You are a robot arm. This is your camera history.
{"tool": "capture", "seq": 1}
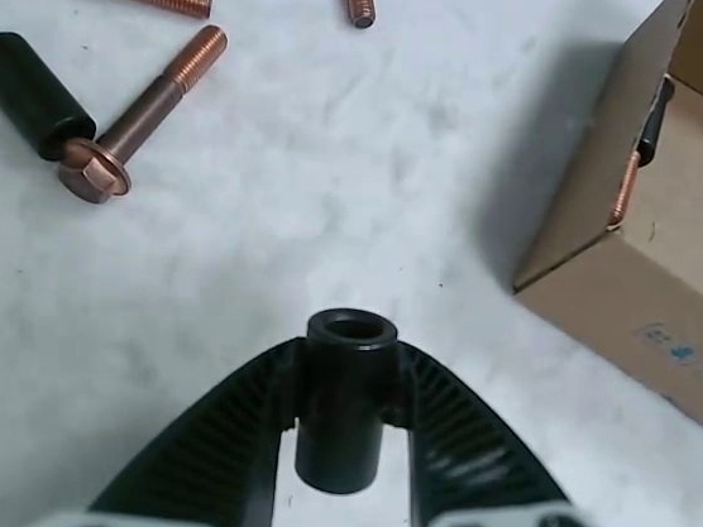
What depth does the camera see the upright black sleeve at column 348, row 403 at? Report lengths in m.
0.118 m

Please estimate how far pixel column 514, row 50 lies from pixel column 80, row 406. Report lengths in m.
0.205 m

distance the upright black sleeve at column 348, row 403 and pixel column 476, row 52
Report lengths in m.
0.169 m

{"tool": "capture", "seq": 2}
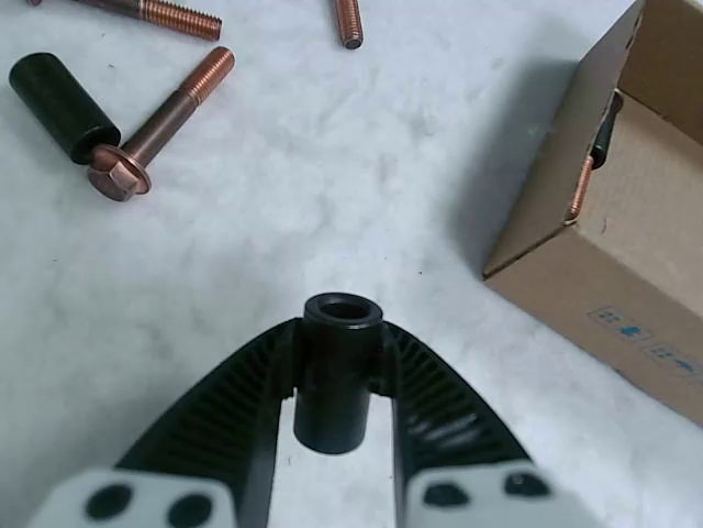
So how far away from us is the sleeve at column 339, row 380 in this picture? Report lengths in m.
0.120 m

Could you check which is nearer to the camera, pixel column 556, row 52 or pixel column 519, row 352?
Pixel column 519, row 352

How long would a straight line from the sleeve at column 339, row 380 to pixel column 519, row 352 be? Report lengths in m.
0.092 m

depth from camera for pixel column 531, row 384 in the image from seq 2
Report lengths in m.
0.182 m

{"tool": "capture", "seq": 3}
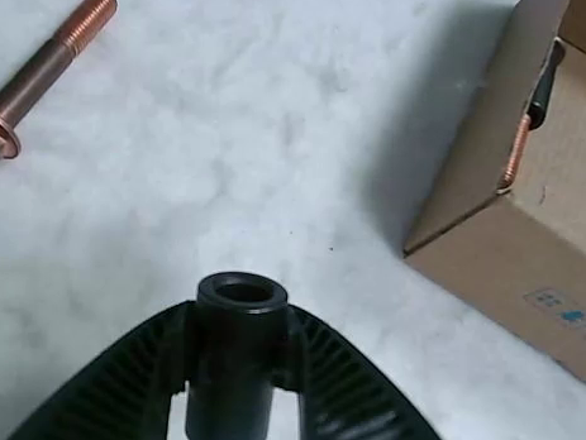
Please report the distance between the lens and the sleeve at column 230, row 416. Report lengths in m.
0.122 m

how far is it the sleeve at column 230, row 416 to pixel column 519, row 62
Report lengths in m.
0.157 m

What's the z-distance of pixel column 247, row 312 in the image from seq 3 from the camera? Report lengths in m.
0.117 m

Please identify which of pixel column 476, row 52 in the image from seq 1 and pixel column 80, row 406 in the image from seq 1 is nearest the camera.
Pixel column 80, row 406 in the image from seq 1

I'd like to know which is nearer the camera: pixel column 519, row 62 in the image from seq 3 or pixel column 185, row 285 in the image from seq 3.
Pixel column 185, row 285 in the image from seq 3

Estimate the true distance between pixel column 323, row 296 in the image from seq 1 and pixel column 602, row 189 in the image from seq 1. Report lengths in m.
0.089 m

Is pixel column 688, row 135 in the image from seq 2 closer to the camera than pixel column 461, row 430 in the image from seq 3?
No

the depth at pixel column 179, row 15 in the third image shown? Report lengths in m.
0.207 m

